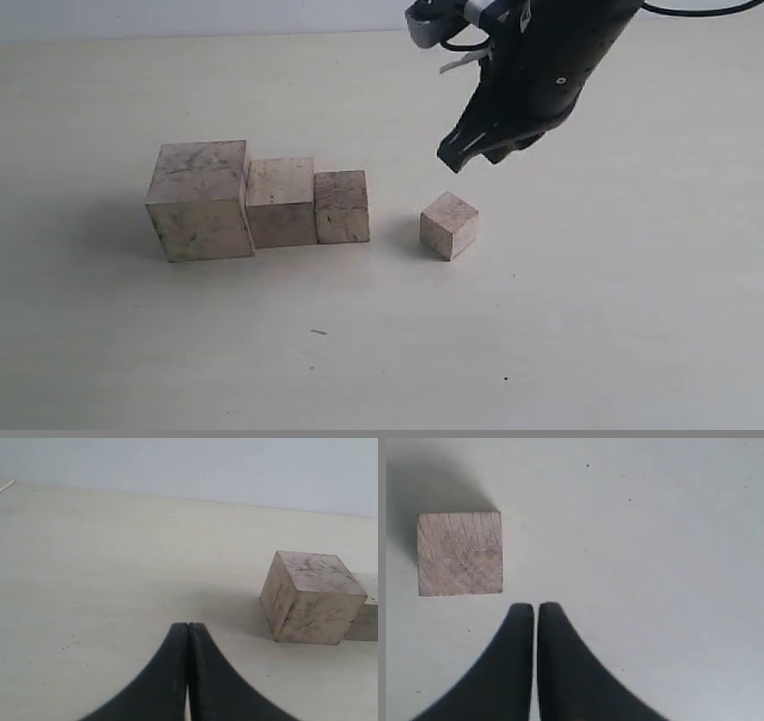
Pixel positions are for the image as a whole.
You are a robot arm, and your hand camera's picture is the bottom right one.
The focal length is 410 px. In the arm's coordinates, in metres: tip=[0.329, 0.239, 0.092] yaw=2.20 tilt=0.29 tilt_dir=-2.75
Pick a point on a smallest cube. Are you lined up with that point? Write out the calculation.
Smallest cube: pixel (461, 552)
Going straight down, the gripper lands at: (515, 560)
Offset right in the picture ≈ -0.026 m
Offset up in the picture ≈ 0.012 m
Picture right, in the arm's axes = (cos(yaw), sin(yaw)) = (cos(2.20), sin(2.20)) = (-0.589, 0.808)
Picture up, in the arm's axes = (-sin(yaw), cos(yaw)) = (-0.808, -0.589)
Move = offset right · picture right + offset up · picture up = -0.026 · (-0.589, 0.808) + 0.012 · (-0.808, -0.589) = (0.006, -0.028) m
Goal = tip + move = (0.329, 0.239) + (0.006, -0.028) = (0.335, 0.211) m
Distance to move = √(0.006² + (-0.028)²) = 0.029 m
Lined up (within 0.02 m)? 0.029 ≥ 0.02, so no
